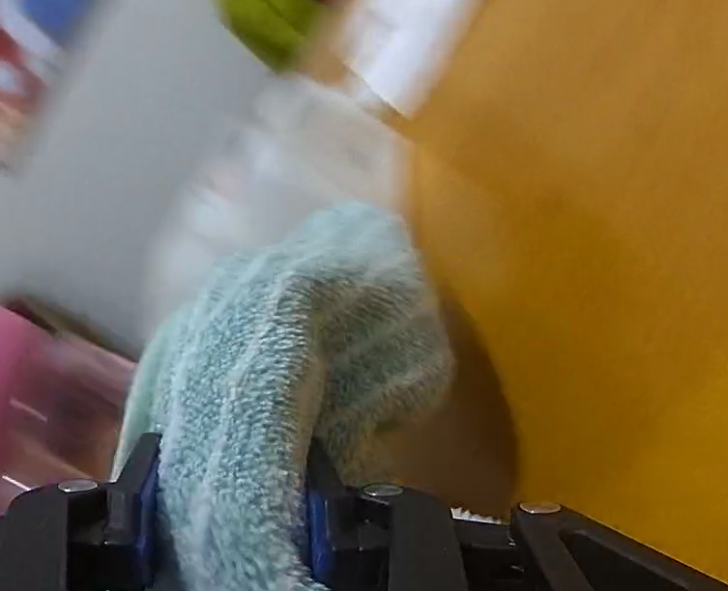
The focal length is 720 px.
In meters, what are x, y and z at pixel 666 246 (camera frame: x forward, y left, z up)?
(0.188, -0.085, 0.013)

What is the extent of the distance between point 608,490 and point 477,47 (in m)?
0.259

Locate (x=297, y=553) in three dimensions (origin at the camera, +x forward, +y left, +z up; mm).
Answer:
(98, 9, -37)

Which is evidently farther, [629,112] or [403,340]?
[629,112]

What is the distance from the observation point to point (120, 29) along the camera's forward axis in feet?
4.810

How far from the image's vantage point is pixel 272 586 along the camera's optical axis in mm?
94

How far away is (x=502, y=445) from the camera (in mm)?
212

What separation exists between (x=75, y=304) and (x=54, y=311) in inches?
2.72

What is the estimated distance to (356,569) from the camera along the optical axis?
93 millimetres

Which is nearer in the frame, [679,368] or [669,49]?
[679,368]

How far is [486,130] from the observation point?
312 mm

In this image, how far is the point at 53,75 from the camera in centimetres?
147.6

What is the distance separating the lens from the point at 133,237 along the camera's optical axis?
169.0 cm

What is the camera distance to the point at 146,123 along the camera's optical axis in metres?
1.572

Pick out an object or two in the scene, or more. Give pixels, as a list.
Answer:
- towel [274, 355]

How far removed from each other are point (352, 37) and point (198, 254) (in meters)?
0.294

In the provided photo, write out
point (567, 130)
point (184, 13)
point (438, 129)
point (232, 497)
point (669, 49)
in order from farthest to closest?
point (184, 13), point (438, 129), point (567, 130), point (669, 49), point (232, 497)

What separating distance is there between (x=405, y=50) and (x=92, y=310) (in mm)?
1512
